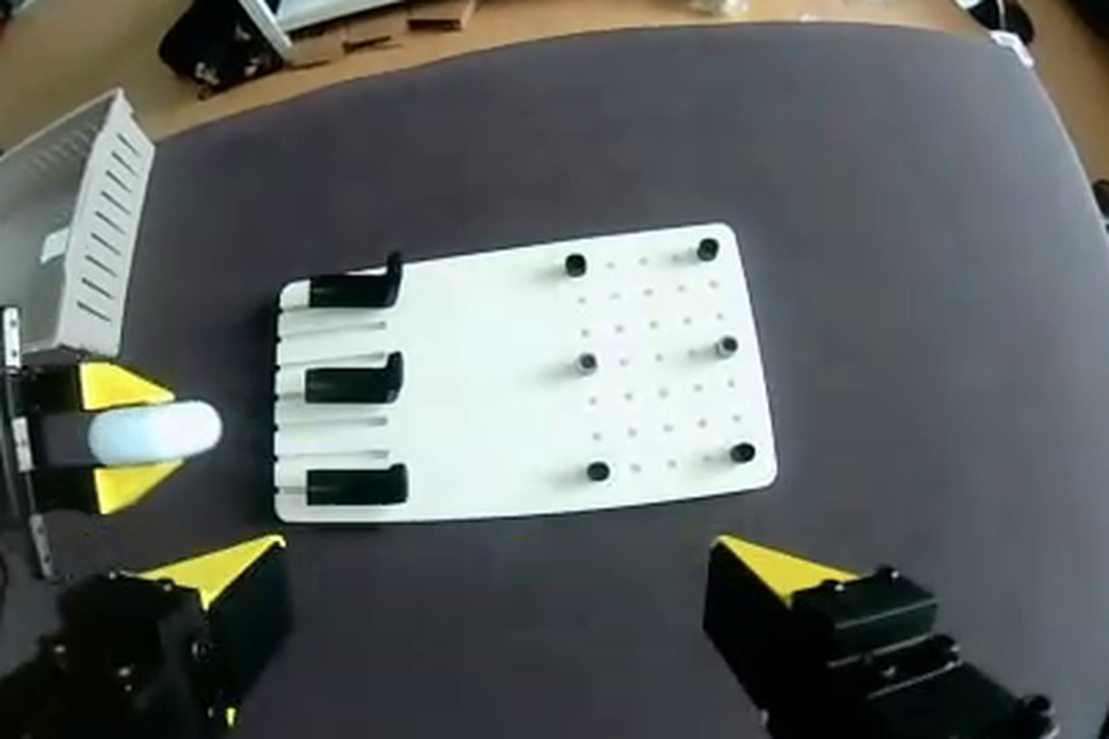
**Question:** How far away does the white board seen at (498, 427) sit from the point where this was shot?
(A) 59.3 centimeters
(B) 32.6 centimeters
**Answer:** B

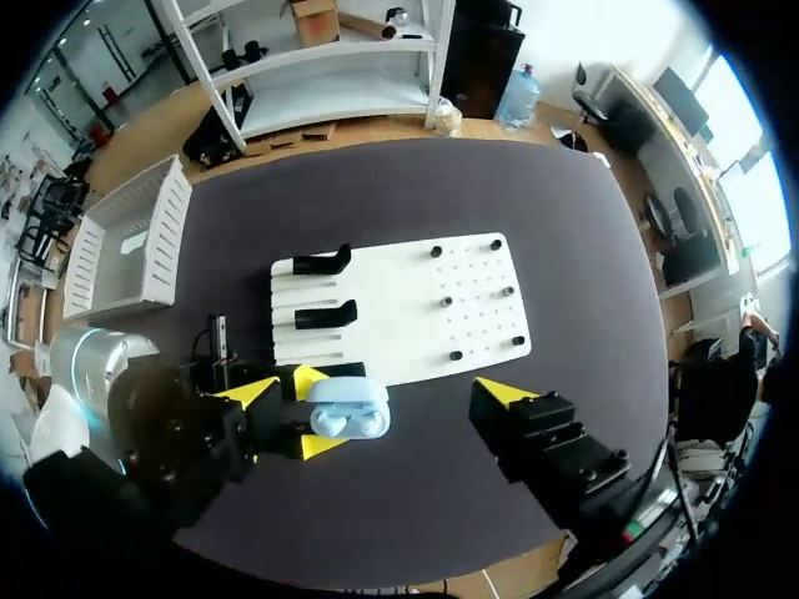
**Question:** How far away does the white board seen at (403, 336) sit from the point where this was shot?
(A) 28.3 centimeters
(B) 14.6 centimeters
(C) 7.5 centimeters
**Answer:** A

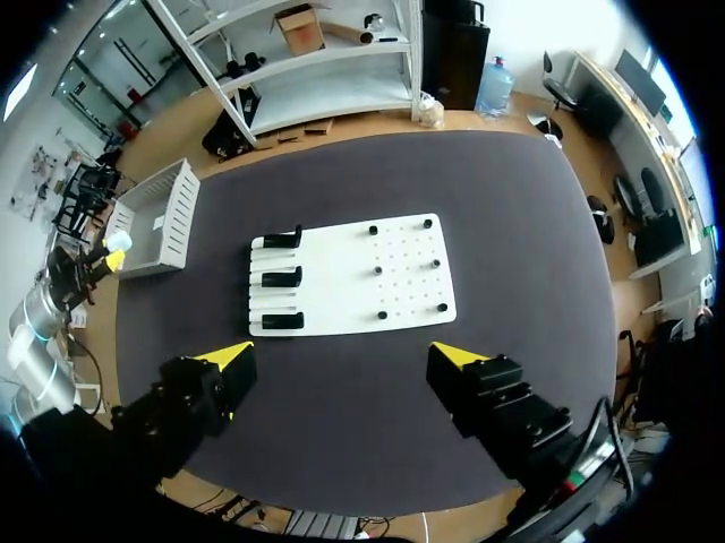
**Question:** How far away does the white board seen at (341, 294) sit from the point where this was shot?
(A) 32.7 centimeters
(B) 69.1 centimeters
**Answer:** A

